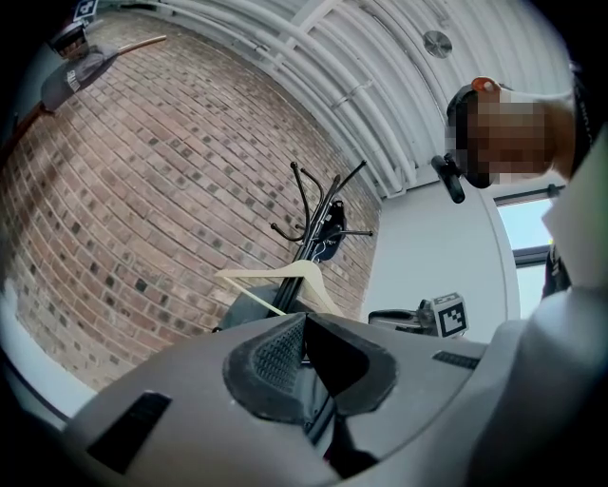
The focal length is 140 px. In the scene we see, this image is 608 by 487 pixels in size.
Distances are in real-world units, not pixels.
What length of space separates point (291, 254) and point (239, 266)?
26.5 cm

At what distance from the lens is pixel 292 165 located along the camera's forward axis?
1.293 ft

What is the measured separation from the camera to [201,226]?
1.618 feet

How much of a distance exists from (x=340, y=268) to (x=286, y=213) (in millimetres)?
532

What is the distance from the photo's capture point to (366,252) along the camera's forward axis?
3.988 ft

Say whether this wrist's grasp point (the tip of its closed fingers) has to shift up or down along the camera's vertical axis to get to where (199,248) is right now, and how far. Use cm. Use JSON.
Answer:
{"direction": "up", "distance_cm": 3.0}

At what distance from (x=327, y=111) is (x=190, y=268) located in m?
1.373

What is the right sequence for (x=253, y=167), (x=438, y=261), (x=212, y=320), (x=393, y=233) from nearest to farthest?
(x=212, y=320) < (x=253, y=167) < (x=438, y=261) < (x=393, y=233)

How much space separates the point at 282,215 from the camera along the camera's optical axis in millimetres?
730

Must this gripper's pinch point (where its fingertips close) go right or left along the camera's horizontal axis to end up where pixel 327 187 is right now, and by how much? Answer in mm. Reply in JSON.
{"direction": "right", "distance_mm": 153}

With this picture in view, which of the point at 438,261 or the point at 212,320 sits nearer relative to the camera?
the point at 212,320

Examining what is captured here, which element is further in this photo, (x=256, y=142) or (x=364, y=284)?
(x=364, y=284)

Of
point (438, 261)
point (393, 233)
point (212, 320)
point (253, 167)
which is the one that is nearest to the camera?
point (212, 320)

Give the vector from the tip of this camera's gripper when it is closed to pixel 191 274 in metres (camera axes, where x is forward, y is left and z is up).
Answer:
(0.342, 0.434, -0.066)

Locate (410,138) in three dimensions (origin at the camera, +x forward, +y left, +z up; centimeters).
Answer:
(106.2, -107.5, 105.8)

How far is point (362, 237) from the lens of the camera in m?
1.199

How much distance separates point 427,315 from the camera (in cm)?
20.2

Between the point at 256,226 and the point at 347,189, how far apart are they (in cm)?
84.4

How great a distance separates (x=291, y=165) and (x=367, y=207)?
1144 millimetres

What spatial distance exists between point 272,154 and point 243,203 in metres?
0.348

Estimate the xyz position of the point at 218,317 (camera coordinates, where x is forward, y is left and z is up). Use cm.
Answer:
(49.0, 34.9, -30.1)

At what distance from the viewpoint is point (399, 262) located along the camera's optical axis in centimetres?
113.0

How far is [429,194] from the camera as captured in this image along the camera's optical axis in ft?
3.921

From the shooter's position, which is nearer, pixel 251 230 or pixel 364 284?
pixel 251 230

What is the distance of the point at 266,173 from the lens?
692 millimetres

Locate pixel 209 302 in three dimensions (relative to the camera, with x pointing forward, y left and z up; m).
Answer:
(0.480, 0.373, -0.237)

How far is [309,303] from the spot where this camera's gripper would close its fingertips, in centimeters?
71.8
